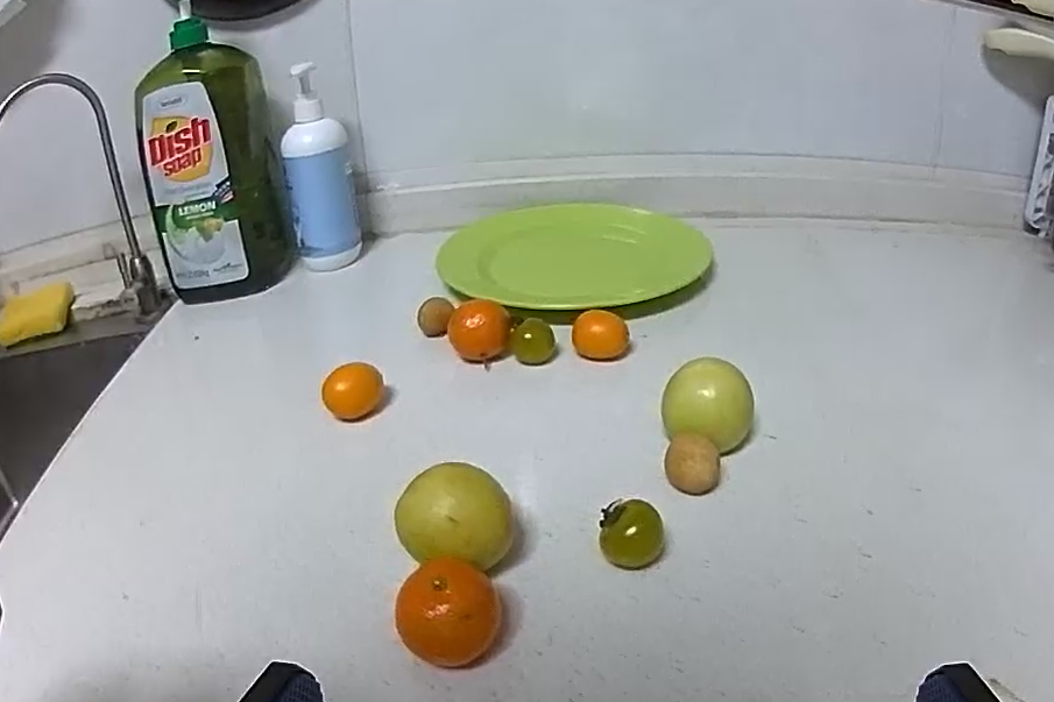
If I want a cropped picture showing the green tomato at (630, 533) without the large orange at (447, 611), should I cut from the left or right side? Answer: left
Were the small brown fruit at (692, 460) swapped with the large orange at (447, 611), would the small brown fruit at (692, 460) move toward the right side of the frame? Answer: no
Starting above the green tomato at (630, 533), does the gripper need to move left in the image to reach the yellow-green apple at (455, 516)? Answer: yes
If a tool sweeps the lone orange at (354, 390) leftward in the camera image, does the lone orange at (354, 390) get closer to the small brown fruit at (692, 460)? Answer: no
